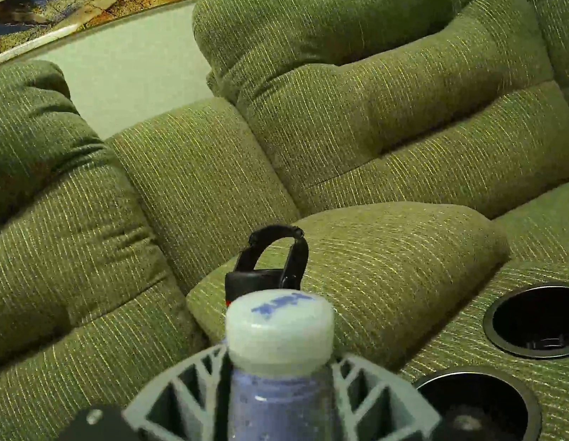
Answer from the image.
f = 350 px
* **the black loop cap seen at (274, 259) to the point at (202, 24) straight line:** 0.56 metres
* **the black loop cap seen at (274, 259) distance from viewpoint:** 0.44 metres
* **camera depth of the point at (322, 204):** 0.69 metres
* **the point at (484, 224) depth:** 0.37 metres
